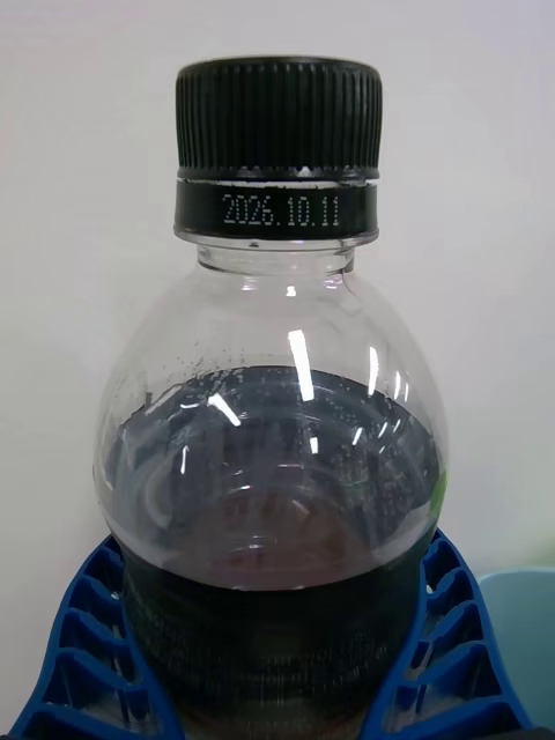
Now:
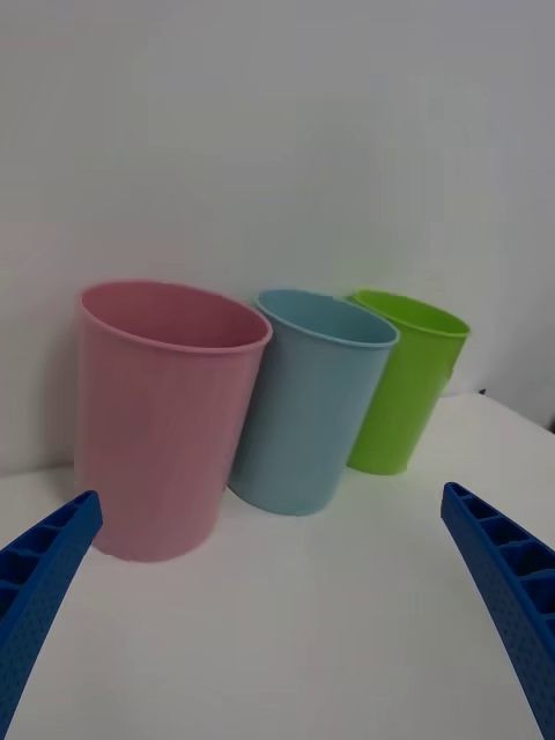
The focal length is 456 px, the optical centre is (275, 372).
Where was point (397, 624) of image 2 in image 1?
out of view
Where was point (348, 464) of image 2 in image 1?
out of view
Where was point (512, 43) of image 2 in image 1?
out of view
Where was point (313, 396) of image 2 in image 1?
out of view
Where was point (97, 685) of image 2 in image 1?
out of view
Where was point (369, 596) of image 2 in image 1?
out of view
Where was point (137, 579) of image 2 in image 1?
out of view
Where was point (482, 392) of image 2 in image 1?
out of view
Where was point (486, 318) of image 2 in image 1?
out of view
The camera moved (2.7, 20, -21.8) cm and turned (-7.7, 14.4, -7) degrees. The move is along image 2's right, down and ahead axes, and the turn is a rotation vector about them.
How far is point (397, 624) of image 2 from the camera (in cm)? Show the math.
Same point in image 1: out of view, so can't triangulate
Depth by eye ≈ 42.1 cm
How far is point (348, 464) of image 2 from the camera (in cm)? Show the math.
Same point in image 1: out of view, so can't triangulate
Depth by eye ≈ 64.2 cm
